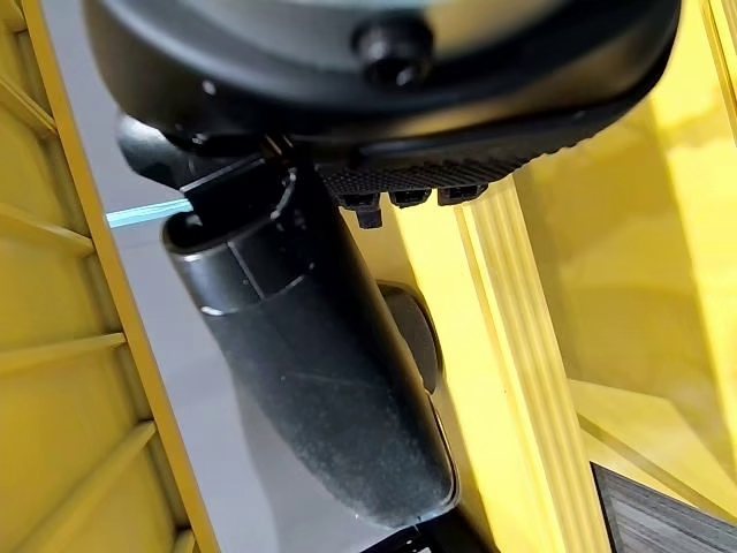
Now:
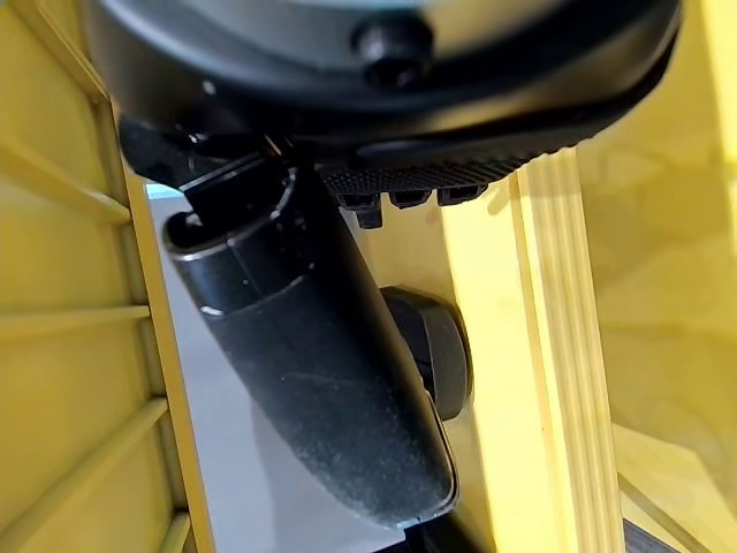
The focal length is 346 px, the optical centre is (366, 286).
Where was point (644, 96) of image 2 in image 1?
on the gripper
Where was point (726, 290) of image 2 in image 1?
[673, 243]
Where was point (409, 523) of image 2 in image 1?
on the gripper
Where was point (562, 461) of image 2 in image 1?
[524, 417]
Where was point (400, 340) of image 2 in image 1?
on the gripper
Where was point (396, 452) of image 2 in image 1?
on the gripper
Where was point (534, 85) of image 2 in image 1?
on the gripper
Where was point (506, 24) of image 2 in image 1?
on the gripper
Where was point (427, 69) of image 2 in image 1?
on the gripper
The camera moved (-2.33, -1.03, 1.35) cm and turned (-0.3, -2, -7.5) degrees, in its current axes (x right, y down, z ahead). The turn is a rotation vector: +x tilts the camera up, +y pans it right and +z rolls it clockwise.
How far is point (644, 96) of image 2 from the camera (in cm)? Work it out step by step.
Same point in image 1: it moves with the camera, so can't triangulate
Depth by eye: about 5.2 cm
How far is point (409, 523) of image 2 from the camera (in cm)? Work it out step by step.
Same point in image 1: it moves with the camera, so can't triangulate
Depth by eye: about 8.6 cm
